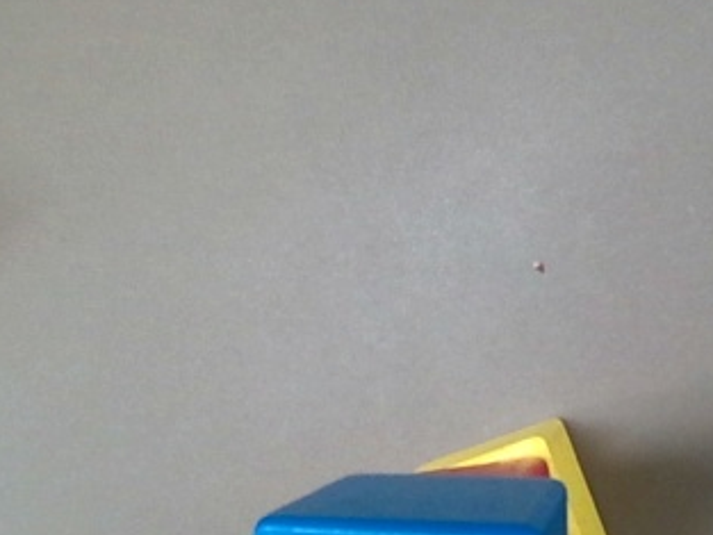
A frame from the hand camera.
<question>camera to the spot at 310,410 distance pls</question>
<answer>Around 31 centimetres.</answer>
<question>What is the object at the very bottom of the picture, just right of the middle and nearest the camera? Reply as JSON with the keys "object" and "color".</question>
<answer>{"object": "block-like object with rounded edges", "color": "blue"}</answer>
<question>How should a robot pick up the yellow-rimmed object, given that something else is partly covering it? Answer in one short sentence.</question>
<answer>Clear away whatever covers it first, then grip it gently by an exposed edge.</answer>
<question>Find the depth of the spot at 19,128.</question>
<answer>Around 35 centimetres.</answer>
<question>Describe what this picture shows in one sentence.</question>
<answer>A mostly bare grey surface with a tiny speck on it, and at the bottom a smooth blue block-like object partly hiding a yellow-rimmed object with some red inside.</answer>
